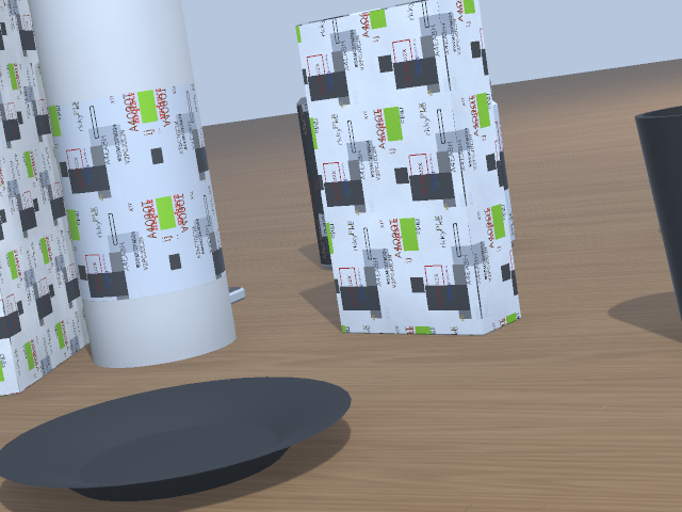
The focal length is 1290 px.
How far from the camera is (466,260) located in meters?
0.682

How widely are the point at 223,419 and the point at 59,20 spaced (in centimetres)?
27.2

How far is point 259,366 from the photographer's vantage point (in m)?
0.693

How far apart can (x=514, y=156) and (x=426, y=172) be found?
1106 millimetres

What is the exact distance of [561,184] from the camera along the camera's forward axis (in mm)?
1346

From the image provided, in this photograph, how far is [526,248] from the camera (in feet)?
3.144

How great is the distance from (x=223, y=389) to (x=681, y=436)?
8.42 inches

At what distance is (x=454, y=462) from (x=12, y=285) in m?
0.338

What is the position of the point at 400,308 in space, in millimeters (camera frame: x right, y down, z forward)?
(33, 29, 716)

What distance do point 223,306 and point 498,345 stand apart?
183 millimetres

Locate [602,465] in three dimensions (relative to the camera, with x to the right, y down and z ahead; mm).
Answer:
(91, 73, 452)

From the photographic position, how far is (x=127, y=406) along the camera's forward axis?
23.03 inches

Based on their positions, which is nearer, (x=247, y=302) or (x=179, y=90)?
(x=179, y=90)

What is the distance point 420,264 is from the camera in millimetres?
701

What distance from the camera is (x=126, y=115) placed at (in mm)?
719

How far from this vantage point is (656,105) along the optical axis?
7.887 ft

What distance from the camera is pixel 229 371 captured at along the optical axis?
690 millimetres

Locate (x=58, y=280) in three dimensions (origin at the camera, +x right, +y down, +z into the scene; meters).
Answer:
(-0.176, 0.015, 0.794)

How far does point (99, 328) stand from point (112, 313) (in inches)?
0.62
